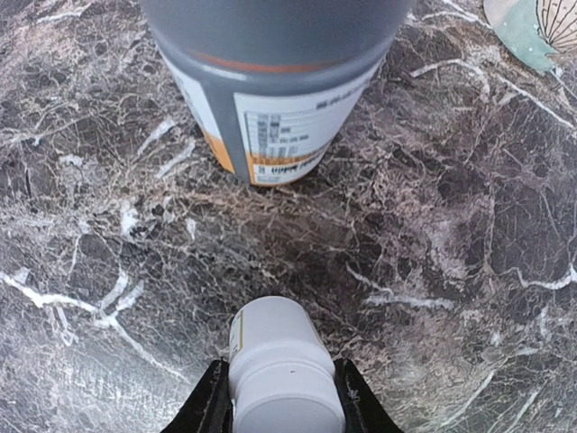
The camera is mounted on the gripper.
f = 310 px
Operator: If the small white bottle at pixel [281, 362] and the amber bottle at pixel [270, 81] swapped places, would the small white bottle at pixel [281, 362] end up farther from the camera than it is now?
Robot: no
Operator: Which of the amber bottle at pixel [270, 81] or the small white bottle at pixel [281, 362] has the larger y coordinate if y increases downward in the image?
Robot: the small white bottle
